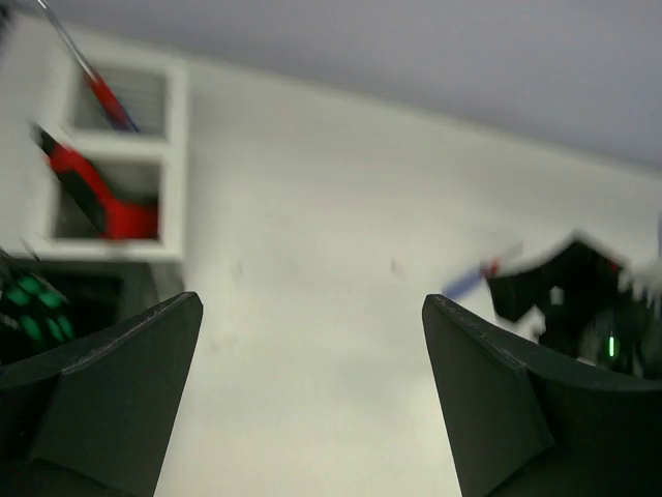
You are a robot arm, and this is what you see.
Figure out whether the thin screwdriver at x=103, y=93 or the black container at x=41, y=312 is nearer the camera.
The black container

How much deeper does the point at x=570, y=40 sit in the image than the point at x=504, y=333, in cm?
Approximately 44.0 centimeters

Give me the range from the camera to the point at x=318, y=51. In cm, please.
Approximately 55.5 centimeters

Estimate the camera's range to the point at x=400, y=125. In cm, please.
Approximately 57.2 centimeters

